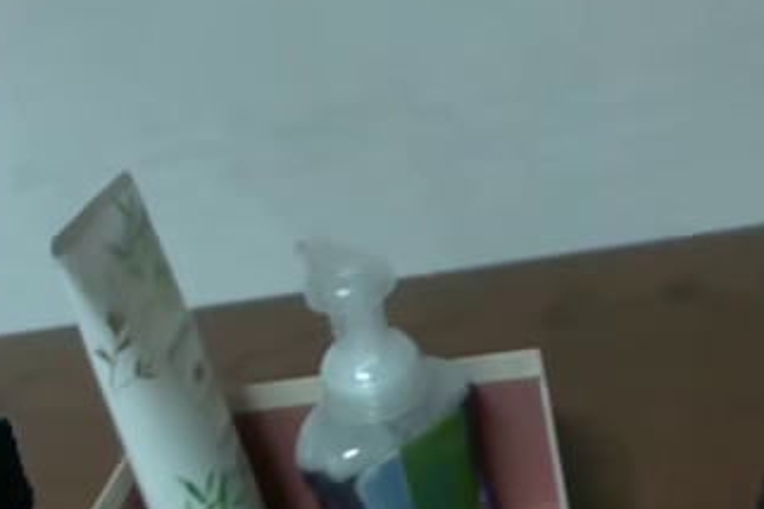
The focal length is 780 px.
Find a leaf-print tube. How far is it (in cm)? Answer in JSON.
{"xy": [163, 396], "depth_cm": 30.2}
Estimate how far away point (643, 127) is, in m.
0.57
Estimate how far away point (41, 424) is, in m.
0.56
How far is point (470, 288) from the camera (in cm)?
60.8
